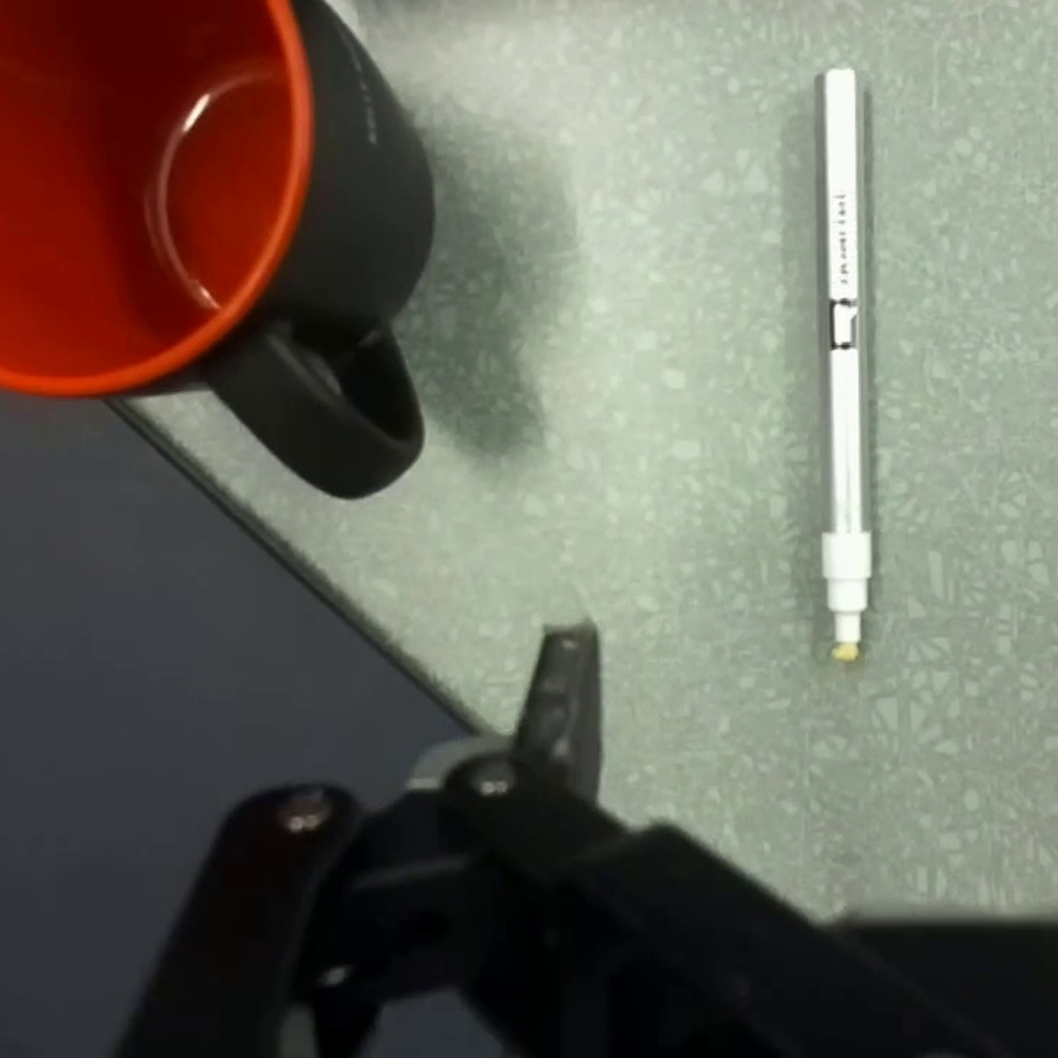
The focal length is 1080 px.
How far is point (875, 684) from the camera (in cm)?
25.1
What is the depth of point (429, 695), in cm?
25.9
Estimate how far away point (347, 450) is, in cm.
19.5
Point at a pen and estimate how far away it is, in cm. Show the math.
Pixel: (839, 90)
Edge pixels: (843, 69), (847, 660)
Size in the image = sqrt((847 - 843)^2 + (660 - 69)^2) = 591 px
True size ≈ 13.1 cm
Distance from the camera = focal length * true size / size in the image = 1080 * 13.1 / 591 = 23.9 cm
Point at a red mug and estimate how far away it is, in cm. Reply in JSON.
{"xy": [121, 178], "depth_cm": 24.2}
